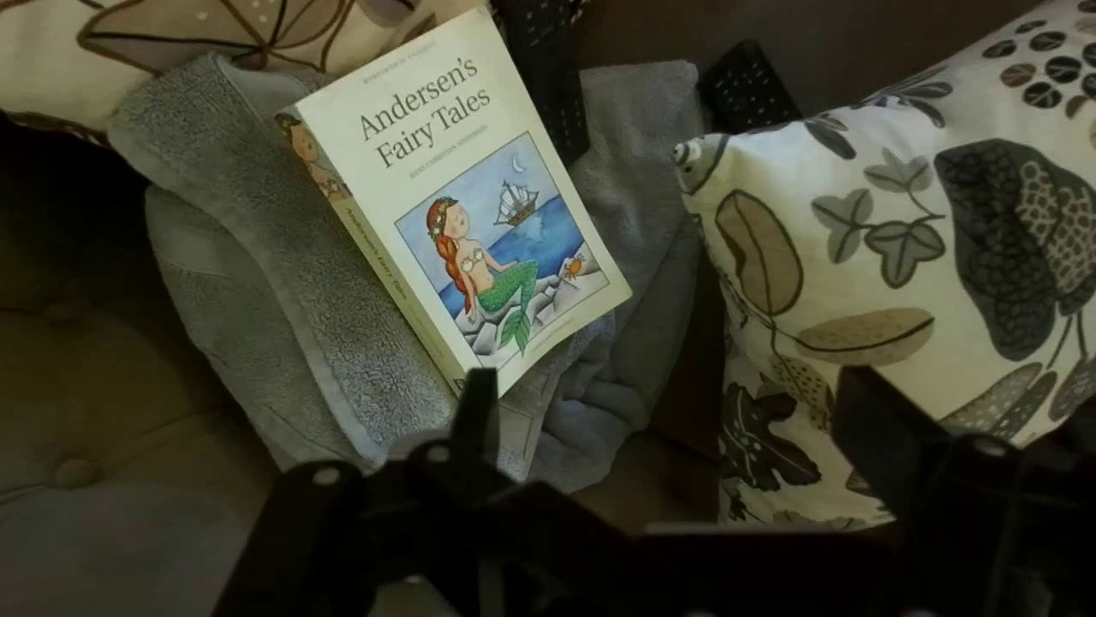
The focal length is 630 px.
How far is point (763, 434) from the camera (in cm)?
49.4
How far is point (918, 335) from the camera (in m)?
0.365
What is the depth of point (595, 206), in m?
0.509
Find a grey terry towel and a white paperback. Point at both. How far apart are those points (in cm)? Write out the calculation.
Grey terry towel: at (294, 322), depth ~ 34.8 cm
White paperback: at (420, 140), depth ~ 33.5 cm
Difference across the image ~ 12.1 cm
Depth difference = 34.8 - 33.5 = 1.3 cm
Distance = sqrt(difference across the image**2 + depth difference**2) = sqrt(12.1**2 + 1.3**2) = 12.2 cm
